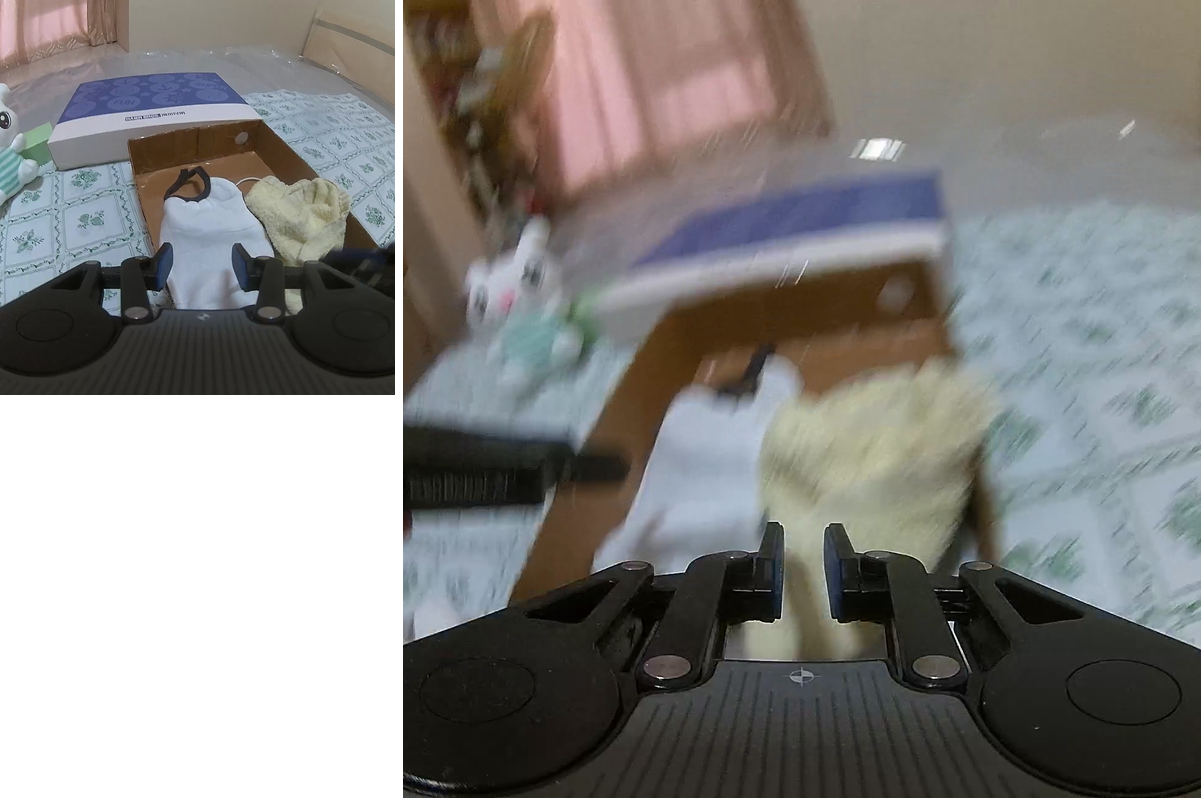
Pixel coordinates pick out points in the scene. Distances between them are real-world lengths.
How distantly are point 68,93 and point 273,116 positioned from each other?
58.8 cm

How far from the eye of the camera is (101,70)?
0.693 metres

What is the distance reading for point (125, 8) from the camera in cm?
81.0

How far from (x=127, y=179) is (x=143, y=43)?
96.8cm

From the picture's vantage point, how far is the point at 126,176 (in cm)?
32.8

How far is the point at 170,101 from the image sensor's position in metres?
0.379

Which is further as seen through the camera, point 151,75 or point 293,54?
point 293,54

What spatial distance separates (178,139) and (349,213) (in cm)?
24.5

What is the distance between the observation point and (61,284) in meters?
0.072

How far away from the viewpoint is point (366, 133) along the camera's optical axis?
19.92 inches

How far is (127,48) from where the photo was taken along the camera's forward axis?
95.8cm

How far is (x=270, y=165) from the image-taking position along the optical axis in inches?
13.83

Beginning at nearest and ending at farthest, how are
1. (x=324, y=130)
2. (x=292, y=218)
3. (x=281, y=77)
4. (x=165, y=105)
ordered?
(x=292, y=218), (x=165, y=105), (x=324, y=130), (x=281, y=77)

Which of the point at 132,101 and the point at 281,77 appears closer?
the point at 132,101

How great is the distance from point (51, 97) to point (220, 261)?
69.8cm

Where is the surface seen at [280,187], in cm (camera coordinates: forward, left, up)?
(24.6, -9.5, 1.2)

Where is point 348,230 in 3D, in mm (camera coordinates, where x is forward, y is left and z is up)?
(224, -178, -40)

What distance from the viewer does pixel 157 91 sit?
0.416 m

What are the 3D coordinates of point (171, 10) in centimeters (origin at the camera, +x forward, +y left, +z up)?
(84.1, 13.7, 92.9)

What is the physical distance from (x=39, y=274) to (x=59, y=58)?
148.0 cm

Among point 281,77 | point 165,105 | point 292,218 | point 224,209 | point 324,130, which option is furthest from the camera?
point 281,77

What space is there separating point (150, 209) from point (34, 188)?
20.8 cm

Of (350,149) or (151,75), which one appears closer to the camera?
(350,149)
